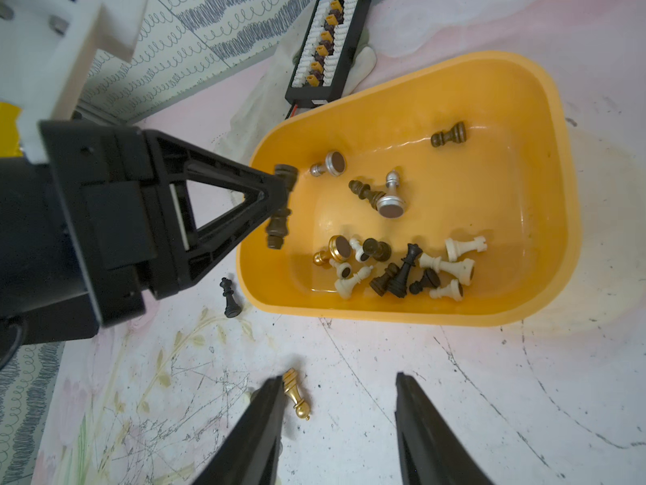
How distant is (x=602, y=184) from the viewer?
0.17m

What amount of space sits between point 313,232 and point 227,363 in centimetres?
17.7

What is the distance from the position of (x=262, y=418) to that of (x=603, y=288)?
8.51 inches

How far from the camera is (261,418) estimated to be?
74mm

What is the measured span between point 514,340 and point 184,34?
55.7 centimetres

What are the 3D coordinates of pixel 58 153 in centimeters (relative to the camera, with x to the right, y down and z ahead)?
(-8.4, -2.6, 8.9)

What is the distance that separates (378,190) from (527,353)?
16.5cm

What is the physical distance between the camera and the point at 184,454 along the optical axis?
1.087 feet

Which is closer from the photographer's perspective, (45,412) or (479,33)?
(479,33)

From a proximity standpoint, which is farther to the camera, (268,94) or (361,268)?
(268,94)

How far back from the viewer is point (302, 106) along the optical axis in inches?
12.63

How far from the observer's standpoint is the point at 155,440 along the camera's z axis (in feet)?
1.19

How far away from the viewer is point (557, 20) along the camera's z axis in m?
0.21

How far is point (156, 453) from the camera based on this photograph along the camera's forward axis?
14.04 inches

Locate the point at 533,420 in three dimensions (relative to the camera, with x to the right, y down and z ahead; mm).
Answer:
(137, 108, 172)

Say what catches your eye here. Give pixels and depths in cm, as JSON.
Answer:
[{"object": "mat", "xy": [496, 399], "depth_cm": 18.4}]

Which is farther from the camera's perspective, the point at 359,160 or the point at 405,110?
the point at 359,160

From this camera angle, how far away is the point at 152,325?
0.42 m
